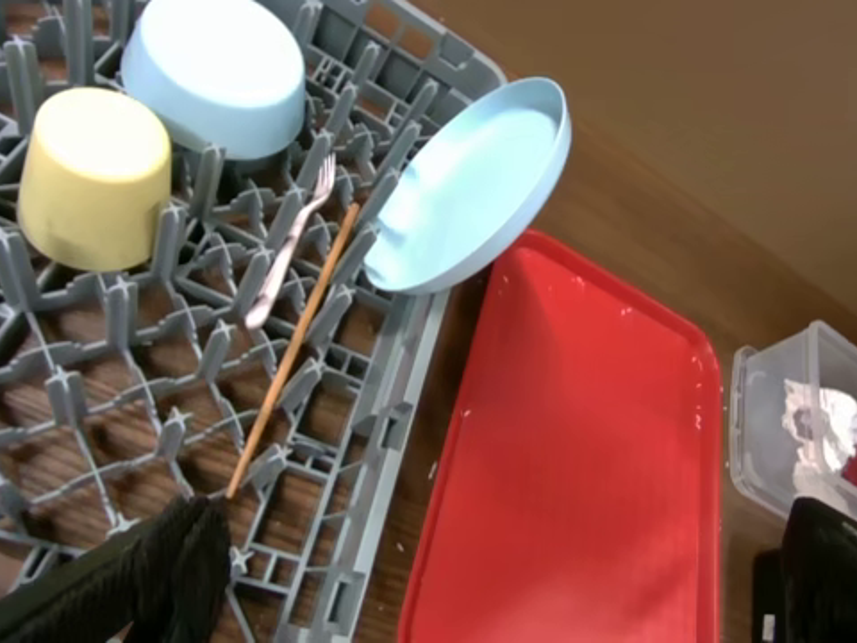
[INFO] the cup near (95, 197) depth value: 29cm.
